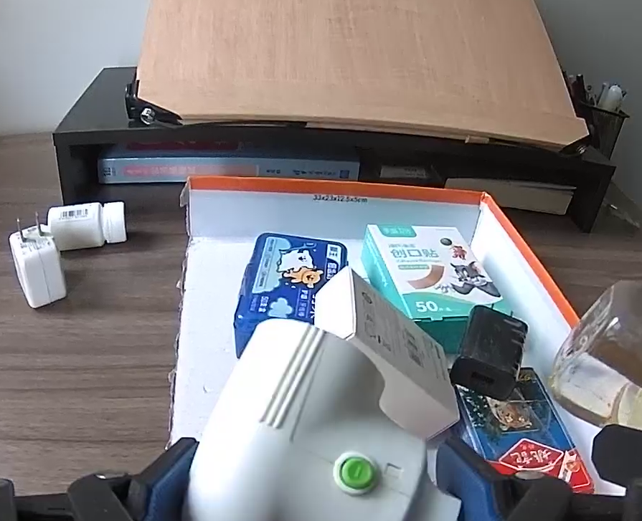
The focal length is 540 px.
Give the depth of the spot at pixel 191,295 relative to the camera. 0.329 m
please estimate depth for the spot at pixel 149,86 0.358 m
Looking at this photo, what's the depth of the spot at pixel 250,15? 0.414 m
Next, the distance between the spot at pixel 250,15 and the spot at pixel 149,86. 0.116 m
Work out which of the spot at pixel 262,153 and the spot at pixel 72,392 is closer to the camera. the spot at pixel 72,392
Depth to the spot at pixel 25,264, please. 0.286 m
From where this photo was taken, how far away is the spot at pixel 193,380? 0.272 m
